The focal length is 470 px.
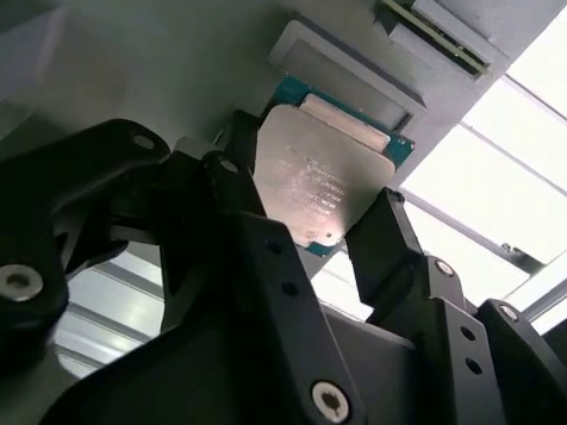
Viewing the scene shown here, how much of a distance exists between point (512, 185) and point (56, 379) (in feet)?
0.626

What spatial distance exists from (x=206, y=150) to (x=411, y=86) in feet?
0.283

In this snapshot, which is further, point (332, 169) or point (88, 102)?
point (88, 102)

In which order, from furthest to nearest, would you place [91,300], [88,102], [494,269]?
1. [91,300]
2. [494,269]
3. [88,102]

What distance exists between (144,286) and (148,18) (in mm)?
139

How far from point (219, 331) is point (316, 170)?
0.249ft

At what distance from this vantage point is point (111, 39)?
16.6 cm

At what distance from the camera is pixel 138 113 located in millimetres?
182

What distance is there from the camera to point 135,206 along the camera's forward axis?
4.04 inches

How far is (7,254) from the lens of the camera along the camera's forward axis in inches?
2.52

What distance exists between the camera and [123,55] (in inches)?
6.66

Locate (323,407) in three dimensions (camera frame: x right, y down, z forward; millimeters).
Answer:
(5, 25, 61)

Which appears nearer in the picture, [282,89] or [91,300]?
[282,89]

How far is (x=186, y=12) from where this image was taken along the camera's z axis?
0.523ft

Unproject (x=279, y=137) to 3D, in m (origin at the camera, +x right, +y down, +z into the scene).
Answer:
(-0.001, -0.022, 0.135)

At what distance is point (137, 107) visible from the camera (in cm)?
18.1

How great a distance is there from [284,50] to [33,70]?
3.65 inches

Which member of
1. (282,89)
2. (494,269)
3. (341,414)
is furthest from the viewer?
(494,269)

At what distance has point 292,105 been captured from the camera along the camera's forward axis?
0.131m

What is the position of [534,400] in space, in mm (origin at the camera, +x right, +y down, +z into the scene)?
(50, 37, 94)

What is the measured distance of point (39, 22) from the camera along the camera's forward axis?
0.501ft

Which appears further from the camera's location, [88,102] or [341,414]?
[88,102]

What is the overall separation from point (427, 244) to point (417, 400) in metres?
0.148
